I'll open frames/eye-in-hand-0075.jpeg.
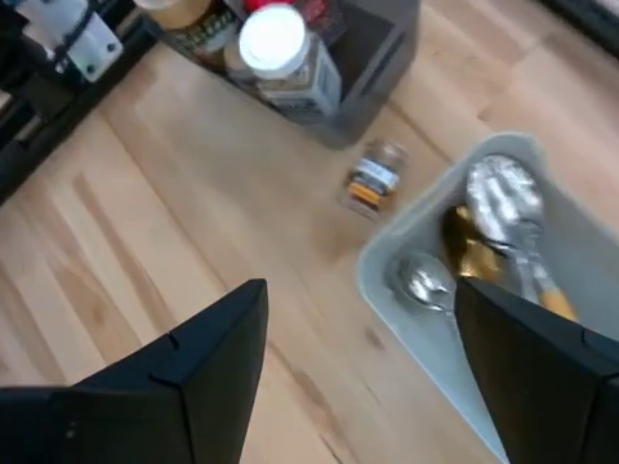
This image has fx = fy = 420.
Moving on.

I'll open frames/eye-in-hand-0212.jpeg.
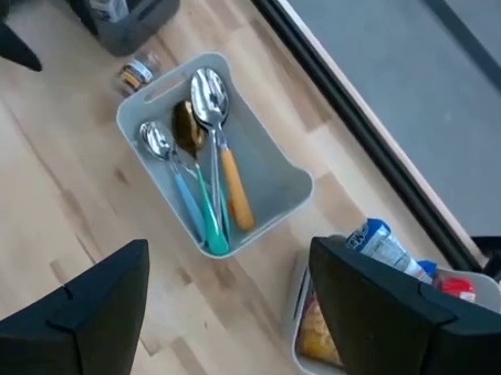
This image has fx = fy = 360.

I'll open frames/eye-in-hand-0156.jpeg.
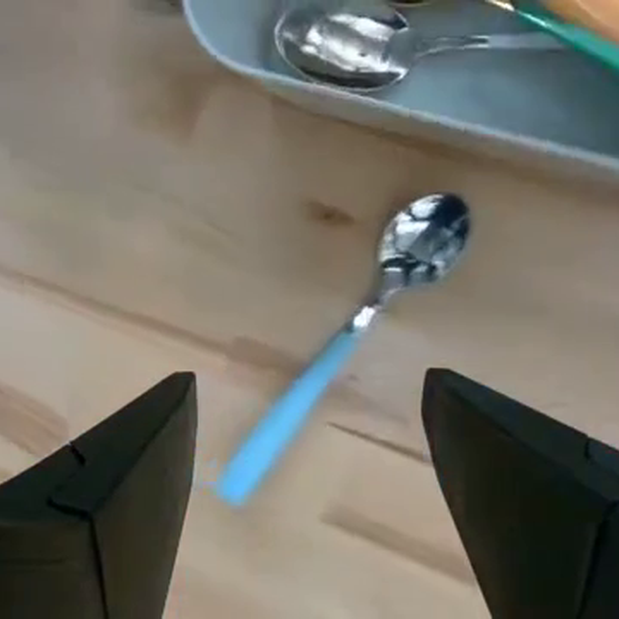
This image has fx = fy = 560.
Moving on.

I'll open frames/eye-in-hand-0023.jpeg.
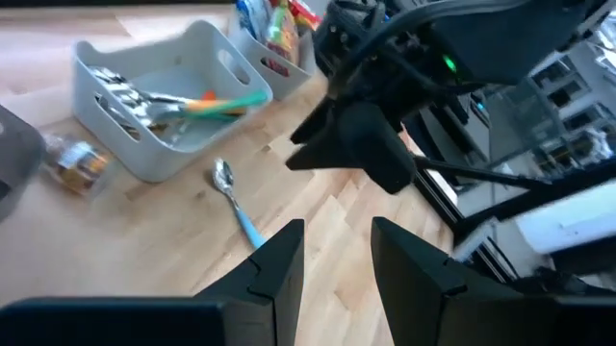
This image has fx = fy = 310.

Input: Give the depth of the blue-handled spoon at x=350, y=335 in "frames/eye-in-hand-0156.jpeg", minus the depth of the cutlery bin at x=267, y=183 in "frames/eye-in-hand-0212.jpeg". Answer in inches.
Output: -8.2
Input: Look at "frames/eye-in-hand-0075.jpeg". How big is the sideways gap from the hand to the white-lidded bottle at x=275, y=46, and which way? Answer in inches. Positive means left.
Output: 1.8
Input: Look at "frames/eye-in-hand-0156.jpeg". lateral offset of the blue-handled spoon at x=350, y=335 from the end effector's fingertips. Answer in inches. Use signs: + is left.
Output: -0.9
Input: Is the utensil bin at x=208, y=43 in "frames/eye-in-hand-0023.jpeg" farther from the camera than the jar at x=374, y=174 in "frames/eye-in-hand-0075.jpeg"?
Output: yes
